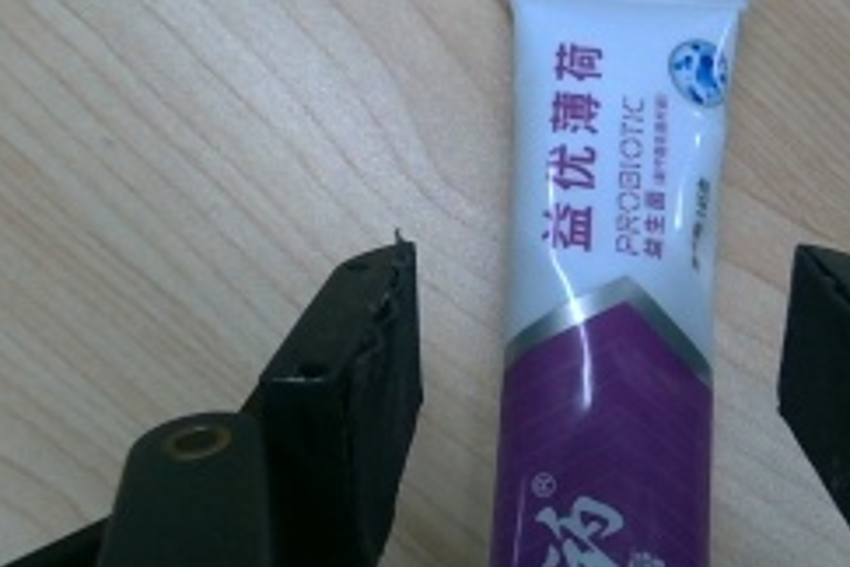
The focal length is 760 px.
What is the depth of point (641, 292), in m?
0.120
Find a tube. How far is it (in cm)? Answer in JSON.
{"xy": [624, 47], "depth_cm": 13.4}
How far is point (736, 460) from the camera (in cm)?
13.5
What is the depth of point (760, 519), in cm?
13.3
